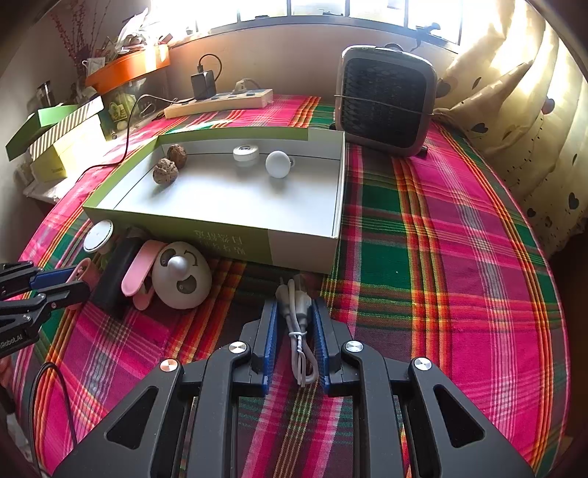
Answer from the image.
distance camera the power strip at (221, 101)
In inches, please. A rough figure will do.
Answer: 15
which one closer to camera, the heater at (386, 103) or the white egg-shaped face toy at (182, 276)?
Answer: white egg-shaped face toy
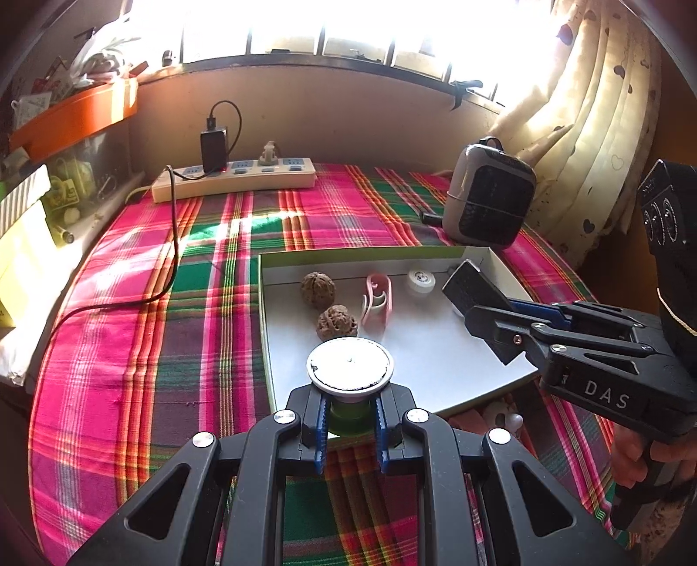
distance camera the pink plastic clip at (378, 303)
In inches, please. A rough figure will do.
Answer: 9
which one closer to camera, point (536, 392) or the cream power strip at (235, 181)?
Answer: point (536, 392)
